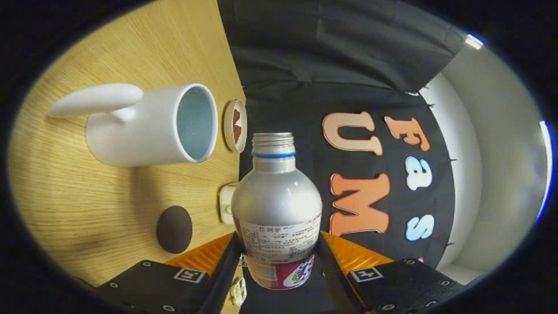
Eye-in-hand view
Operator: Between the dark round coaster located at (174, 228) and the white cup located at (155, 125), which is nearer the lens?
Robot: white cup
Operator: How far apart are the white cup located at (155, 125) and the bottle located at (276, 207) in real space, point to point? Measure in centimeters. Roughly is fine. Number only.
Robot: 11
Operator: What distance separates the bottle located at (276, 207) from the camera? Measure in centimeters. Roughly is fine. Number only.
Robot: 10
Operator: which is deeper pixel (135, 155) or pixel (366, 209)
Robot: pixel (366, 209)
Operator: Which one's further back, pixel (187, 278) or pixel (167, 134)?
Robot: pixel (167, 134)
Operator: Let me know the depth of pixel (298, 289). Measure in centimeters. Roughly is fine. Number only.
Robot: 64
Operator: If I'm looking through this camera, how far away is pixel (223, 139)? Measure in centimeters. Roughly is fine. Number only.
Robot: 52
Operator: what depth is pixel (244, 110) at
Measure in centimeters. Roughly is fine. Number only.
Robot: 66
